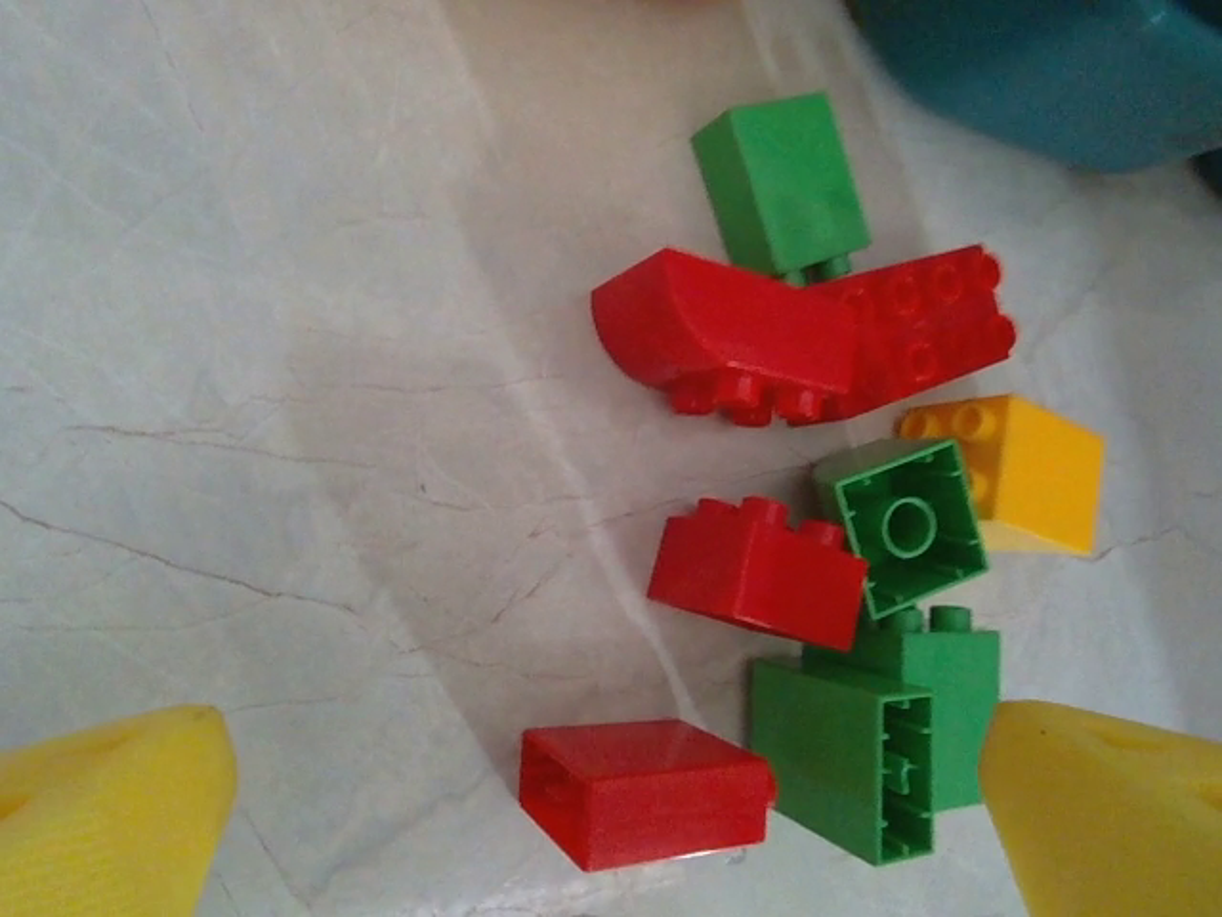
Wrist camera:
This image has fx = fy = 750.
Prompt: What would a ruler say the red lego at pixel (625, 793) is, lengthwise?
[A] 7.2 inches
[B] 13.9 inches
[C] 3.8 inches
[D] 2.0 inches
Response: [D]

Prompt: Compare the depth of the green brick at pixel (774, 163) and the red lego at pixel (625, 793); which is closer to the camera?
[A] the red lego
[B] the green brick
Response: [A]

